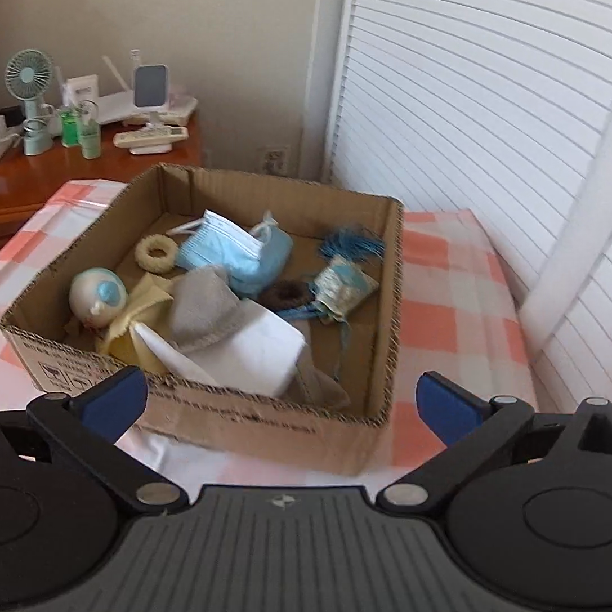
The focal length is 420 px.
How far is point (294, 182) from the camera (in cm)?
40.1
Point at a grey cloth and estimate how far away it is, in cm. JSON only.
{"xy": [205, 315], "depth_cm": 29.6}
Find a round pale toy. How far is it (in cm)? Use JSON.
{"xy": [98, 296], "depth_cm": 28.4}
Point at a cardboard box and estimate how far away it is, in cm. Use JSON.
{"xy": [164, 197], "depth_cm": 43.8}
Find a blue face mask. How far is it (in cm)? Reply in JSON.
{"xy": [255, 256], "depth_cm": 32.3}
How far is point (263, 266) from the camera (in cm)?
33.8
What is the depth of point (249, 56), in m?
0.893
